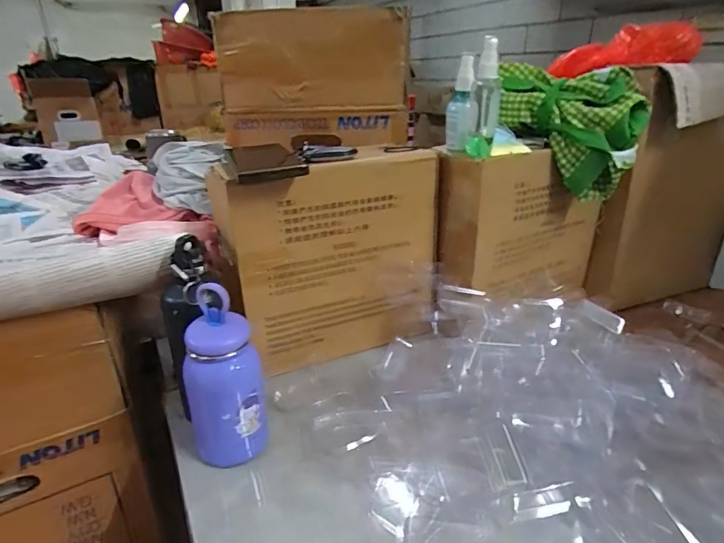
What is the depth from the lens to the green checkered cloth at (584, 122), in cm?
63.5
